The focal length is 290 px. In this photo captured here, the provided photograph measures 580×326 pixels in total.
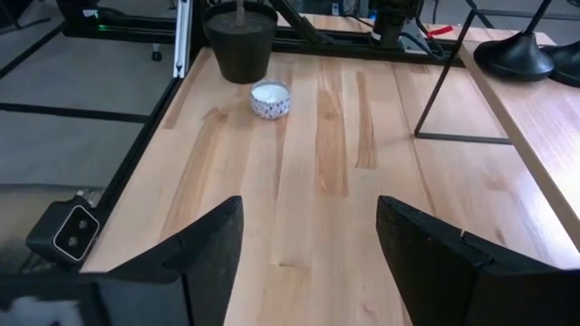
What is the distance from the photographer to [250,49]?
45.3 centimetres

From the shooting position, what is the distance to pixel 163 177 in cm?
37.2

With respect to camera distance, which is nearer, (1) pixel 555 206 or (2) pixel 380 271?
(1) pixel 555 206

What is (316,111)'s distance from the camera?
0.47 m

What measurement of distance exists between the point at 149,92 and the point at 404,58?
1669mm

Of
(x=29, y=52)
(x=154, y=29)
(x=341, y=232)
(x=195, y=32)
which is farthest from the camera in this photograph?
(x=29, y=52)

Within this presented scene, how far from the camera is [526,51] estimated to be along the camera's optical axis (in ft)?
0.93

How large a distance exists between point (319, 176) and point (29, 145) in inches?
69.63

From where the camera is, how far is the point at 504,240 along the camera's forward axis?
0.33m

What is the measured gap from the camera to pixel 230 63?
47.4 centimetres

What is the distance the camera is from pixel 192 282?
0.06 m

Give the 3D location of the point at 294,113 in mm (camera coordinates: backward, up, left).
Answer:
(-461, 76, -10)

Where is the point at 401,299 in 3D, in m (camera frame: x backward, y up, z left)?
(-0.287, -0.133, -0.110)

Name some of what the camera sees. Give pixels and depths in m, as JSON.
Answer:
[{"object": "bench", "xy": [344, 181], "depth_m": 0.379}, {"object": "lone whitish cup", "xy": [270, 98], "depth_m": 0.431}]

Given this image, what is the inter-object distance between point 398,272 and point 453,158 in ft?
1.25

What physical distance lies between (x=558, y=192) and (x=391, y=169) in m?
0.20

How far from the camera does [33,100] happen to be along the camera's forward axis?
1.73m

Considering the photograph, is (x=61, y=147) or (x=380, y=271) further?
(x=61, y=147)
